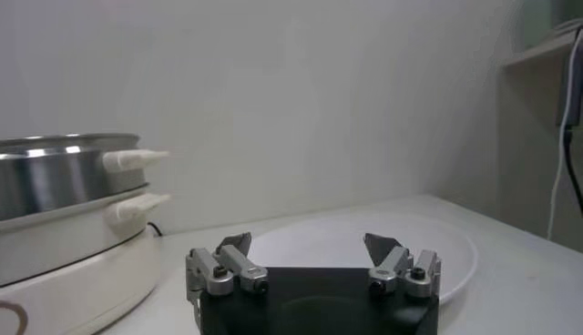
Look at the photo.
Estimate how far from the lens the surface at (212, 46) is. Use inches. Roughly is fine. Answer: It's roughly 27 in from the lens.
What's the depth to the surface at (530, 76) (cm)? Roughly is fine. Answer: Its depth is about 72 cm.
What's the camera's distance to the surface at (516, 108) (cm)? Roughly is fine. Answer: The camera is 73 cm from the surface at (516, 108).
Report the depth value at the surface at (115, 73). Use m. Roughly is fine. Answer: About 0.68 m.
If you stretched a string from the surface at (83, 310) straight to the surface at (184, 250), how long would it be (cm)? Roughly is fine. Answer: The distance is about 28 cm.
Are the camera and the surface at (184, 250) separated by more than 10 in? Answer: Yep.
